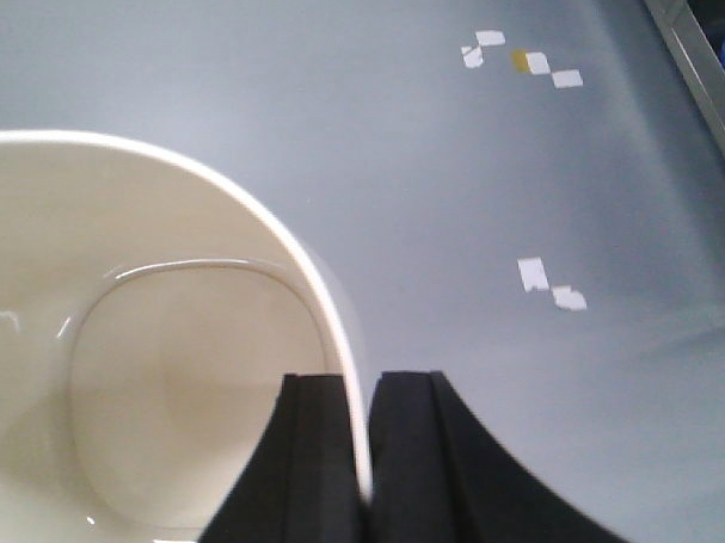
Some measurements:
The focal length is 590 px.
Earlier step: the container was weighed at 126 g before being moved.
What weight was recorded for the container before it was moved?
126 g
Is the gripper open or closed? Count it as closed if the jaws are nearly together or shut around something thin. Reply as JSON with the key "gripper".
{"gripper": "closed"}
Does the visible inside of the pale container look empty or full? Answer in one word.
Empty
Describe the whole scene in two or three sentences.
A large cream-coloured container with a rounded rim fills the left side of the view, with two dark gripper fingers beside its rim at the bottom. Behind it is a plain grey surface with a few small white patches and one yellowish patch. A metal edge and a bit of blue show in the upper right corner.
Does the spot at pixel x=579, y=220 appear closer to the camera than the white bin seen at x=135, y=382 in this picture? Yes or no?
No
